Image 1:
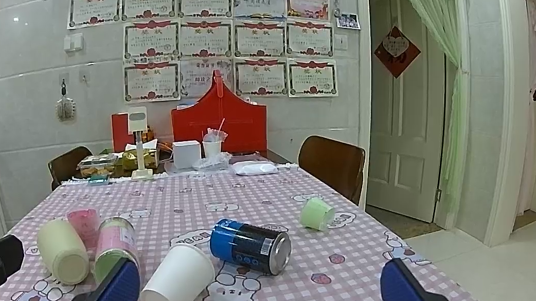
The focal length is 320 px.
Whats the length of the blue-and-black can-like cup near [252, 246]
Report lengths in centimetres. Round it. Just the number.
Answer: 12
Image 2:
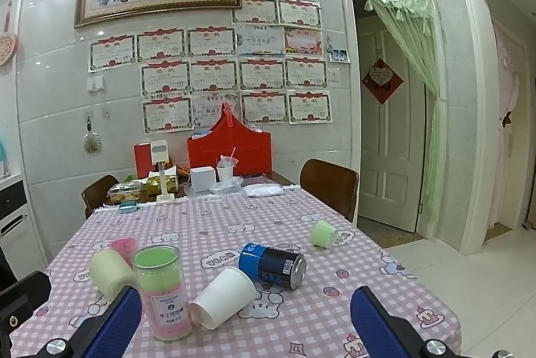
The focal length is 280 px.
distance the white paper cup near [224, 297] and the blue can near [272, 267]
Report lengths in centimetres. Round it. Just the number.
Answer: 11
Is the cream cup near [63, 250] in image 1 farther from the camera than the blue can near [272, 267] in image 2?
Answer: no
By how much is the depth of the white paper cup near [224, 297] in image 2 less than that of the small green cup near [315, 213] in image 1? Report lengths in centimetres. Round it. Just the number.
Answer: 19
